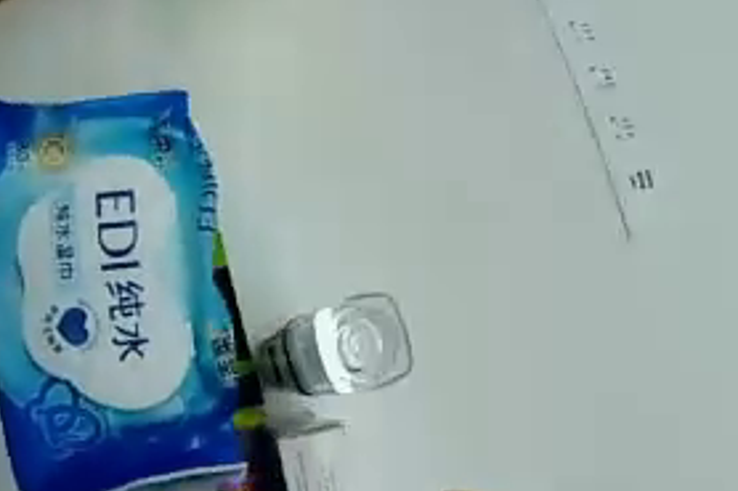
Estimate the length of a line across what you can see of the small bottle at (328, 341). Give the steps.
True size ~ 2.5 cm
Edges: (318, 311), (347, 391)
Size in the image = sqrt((347 - 318)**2 + (391 - 311)**2) = 85 px
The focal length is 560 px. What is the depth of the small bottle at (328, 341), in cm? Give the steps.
Distance = focal length * true size / size in the image = 560 * 2.5 / 85 = 16.5 cm
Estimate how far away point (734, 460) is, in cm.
35.4
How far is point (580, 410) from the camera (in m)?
0.319
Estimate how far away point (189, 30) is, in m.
0.299
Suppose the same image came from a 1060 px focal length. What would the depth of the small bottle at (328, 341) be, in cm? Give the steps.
Distance = focal length * true size / size in the image = 1060 * 2.5 / 85 = 31.2 cm
